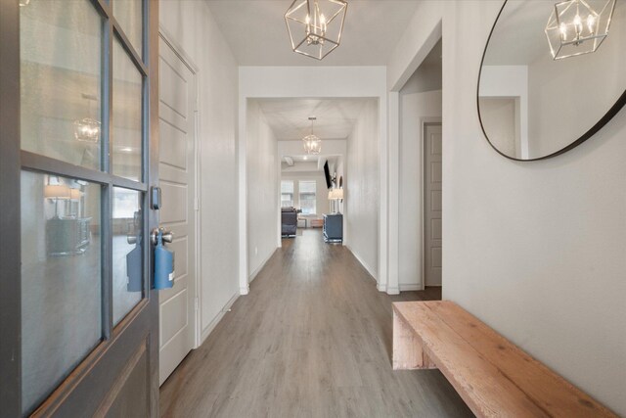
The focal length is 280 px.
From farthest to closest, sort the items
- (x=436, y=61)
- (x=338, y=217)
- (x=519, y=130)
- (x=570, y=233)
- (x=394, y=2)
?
(x=338, y=217)
(x=436, y=61)
(x=394, y=2)
(x=519, y=130)
(x=570, y=233)

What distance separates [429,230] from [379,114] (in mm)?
1653

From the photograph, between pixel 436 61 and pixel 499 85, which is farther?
pixel 436 61

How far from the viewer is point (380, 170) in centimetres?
353

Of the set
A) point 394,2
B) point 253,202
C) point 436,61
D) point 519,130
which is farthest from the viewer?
point 253,202

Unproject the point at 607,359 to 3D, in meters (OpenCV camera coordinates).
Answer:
(0.92, 0.47, 0.88)

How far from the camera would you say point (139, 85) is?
0.87m

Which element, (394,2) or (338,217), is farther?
(338,217)

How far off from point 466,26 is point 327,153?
19.2 ft

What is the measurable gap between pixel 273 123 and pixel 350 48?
3.03 m

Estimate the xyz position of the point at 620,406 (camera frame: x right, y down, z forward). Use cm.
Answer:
(93, 60, 84)

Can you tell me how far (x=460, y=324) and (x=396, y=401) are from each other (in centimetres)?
57

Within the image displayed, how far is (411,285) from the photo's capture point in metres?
3.58

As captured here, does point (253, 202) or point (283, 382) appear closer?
point (283, 382)

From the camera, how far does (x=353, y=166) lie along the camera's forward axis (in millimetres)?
6277

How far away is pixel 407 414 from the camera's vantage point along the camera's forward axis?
4.83 feet

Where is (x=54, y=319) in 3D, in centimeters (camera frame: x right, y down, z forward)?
(-50, 21, 54)

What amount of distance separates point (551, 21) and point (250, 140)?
3.62 m

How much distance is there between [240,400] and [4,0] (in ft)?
5.95

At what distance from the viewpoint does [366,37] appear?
2869 millimetres

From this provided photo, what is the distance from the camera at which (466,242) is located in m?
1.65

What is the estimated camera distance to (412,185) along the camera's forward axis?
357cm

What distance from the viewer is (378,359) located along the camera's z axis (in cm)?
197
